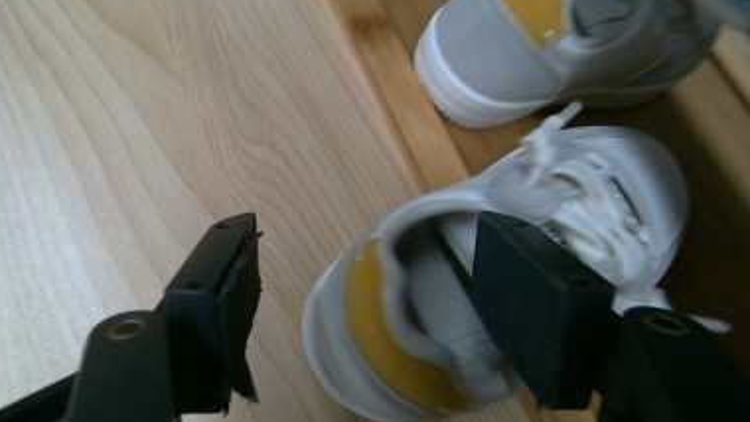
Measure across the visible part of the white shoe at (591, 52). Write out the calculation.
True size ~ 12.6 cm
Edges: (417, 52), (707, 52)
Apparent size = 707 - 417 = 290 px
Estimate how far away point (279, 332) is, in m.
0.165
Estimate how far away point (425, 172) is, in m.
0.191
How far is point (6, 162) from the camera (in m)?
0.166
